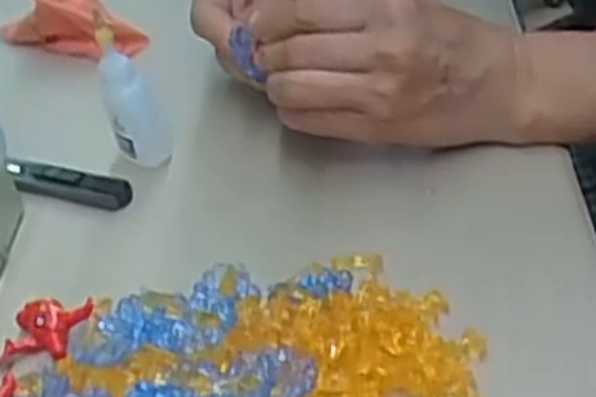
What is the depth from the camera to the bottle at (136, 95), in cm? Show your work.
Opposite edges: (101, 17), (152, 168)
True size across the view: about 8.5 cm
Apparent size = sqrt((152 - 101)^2 + (168 - 17)^2) = 159 px
Focal length: about 980 px
Distance from the camera = focal length * true size / apparent size = 980 * 8.5 / 159 = 52.4 cm
